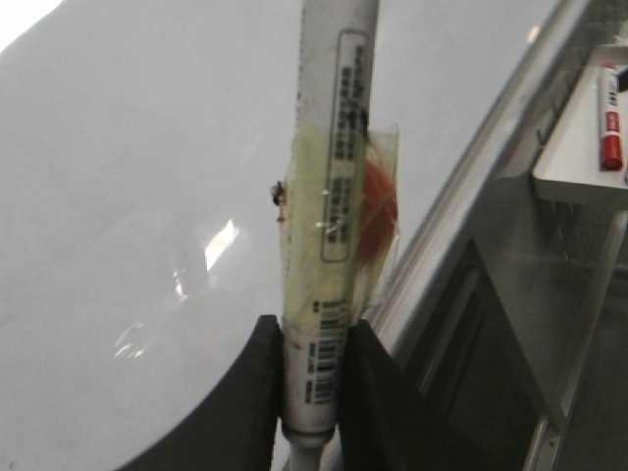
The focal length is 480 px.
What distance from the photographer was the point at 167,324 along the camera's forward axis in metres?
0.190

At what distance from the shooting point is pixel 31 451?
0.164 meters

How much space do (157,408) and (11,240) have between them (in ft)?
0.268

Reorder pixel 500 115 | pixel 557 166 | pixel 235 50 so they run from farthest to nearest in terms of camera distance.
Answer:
pixel 557 166 → pixel 500 115 → pixel 235 50

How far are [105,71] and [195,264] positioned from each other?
0.300ft

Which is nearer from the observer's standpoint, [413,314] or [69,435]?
[69,435]

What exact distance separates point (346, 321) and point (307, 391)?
0.017 meters

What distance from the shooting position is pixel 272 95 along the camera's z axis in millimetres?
233

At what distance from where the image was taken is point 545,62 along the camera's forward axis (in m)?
0.304

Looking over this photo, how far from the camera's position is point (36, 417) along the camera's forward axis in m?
0.167

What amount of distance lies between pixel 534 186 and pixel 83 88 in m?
0.370

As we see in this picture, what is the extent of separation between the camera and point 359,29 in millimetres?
87

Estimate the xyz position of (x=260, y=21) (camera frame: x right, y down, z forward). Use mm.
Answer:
(-27, -97, 241)

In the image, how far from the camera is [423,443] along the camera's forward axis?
0.068 m

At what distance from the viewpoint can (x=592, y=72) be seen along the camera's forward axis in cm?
49.2

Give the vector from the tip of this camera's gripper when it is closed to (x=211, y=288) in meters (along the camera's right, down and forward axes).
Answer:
(-0.042, -0.003, 0.083)

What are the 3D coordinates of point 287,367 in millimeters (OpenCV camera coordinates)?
(-6, 32, 102)

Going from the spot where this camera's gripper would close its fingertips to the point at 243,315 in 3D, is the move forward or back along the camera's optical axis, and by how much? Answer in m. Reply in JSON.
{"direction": "forward", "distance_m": 0.084}

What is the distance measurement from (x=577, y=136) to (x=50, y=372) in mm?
447

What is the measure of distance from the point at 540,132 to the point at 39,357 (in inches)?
16.15

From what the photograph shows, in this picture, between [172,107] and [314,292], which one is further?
[172,107]

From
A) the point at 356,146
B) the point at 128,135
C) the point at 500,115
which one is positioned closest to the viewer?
the point at 356,146

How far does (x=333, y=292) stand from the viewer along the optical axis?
3.90 inches

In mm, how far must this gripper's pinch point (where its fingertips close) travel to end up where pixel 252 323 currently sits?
89

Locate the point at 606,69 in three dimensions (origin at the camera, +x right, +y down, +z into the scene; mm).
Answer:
(291, -146, 486)

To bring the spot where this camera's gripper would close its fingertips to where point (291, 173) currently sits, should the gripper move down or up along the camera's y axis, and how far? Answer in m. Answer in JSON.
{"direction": "up", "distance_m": 0.042}
